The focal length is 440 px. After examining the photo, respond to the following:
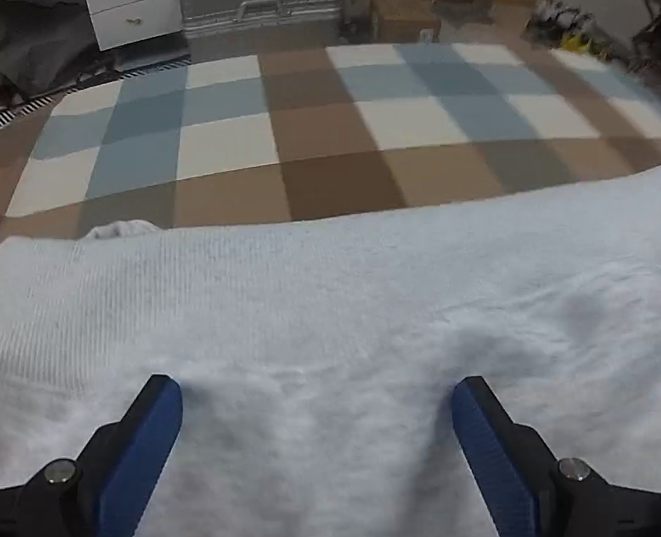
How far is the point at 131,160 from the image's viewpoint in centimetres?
25.3

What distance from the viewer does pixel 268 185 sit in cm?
23.5

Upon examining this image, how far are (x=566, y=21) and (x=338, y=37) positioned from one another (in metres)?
1.032

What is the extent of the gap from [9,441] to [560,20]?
6.522 feet

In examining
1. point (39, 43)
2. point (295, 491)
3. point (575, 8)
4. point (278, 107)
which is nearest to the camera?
point (295, 491)

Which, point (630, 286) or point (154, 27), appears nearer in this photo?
point (630, 286)

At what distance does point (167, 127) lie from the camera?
0.275 m

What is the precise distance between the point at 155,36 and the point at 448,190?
4.559ft

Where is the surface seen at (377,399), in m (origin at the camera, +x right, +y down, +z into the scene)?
(0.013, 0.035, 0.112)

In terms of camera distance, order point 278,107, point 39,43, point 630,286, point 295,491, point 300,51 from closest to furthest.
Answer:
point 295,491
point 630,286
point 278,107
point 300,51
point 39,43

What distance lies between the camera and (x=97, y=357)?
0.122 meters

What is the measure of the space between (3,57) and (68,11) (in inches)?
12.25

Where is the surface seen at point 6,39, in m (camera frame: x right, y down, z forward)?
(-1.191, -0.853, 1.099)

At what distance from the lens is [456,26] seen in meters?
1.447

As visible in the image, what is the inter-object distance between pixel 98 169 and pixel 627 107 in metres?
0.456

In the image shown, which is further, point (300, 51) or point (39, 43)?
point (39, 43)

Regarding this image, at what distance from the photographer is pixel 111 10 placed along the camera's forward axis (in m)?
1.105

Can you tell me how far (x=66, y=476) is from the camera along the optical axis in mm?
64

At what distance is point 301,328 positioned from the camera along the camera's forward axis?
0.126 meters

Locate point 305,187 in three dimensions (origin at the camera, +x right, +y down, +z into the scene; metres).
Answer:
(-0.014, -0.044, 0.234)

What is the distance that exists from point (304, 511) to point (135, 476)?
42 millimetres

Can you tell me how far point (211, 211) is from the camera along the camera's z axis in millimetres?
222

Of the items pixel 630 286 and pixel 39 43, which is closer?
pixel 630 286
